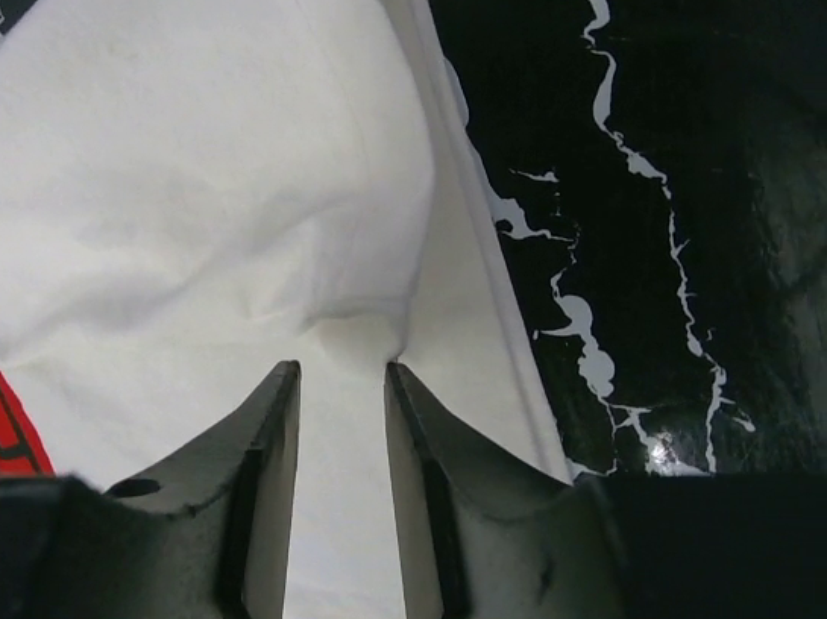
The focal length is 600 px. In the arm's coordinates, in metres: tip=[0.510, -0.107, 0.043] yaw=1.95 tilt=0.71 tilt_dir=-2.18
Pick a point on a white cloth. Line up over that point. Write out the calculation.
White cloth: pixel (161, 197)
Spot straight below the gripper: (378, 340)
Gap right in the picture ≈ -0.071 m
Gap up in the picture ≈ 0.038 m
Picture right, in the arm's axes = (cos(yaw), sin(yaw)) = (cos(1.95), sin(1.95)) = (-0.370, 0.929)
Picture up, in the arm's axes = (-sin(yaw), cos(yaw)) = (-0.929, -0.370)
Move = gap right × picture right + gap up × picture up = -0.071 × (-0.370, 0.929) + 0.038 × (-0.929, -0.370) = (-0.009, -0.080) m
Target = tip + move = (0.510, -0.107) + (-0.009, -0.080) = (0.501, -0.187) m
Distance to move = √((-0.009)² + (-0.080)²) = 0.081 m
Lined up before moving (within 0.02 m)? 0.081 ≥ 0.02, so no
